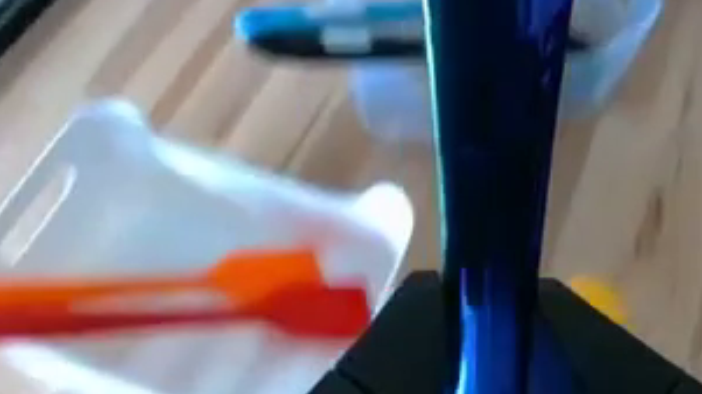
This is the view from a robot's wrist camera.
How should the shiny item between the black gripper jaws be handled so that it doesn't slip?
Keep a firm, steady grip on it, because its smooth surface could slide.
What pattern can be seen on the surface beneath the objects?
It has a wood-grain pattern of lighter and darker brown strips.
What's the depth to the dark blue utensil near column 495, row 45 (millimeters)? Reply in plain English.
Along the camera's viewing axis, the dark blue utensil near column 495, row 45 is 77 mm out.
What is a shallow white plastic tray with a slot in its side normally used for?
Holding and carrying small items
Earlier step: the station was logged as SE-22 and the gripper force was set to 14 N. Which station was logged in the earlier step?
The station logged was SE-22.
